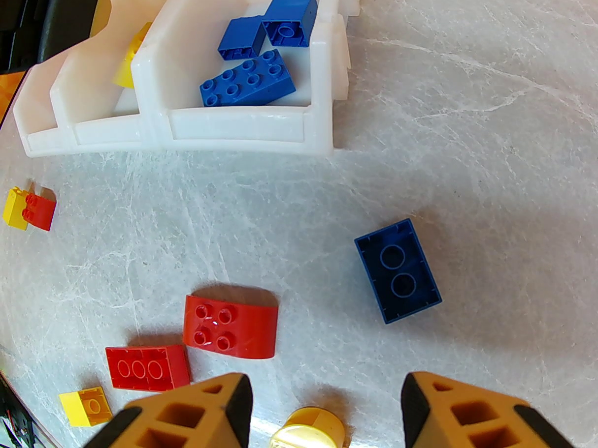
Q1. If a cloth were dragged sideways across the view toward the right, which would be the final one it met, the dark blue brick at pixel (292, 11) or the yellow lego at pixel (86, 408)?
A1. the dark blue brick

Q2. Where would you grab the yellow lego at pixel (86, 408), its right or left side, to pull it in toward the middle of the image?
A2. right

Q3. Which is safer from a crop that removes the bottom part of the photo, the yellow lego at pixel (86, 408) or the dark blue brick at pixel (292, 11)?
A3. the dark blue brick

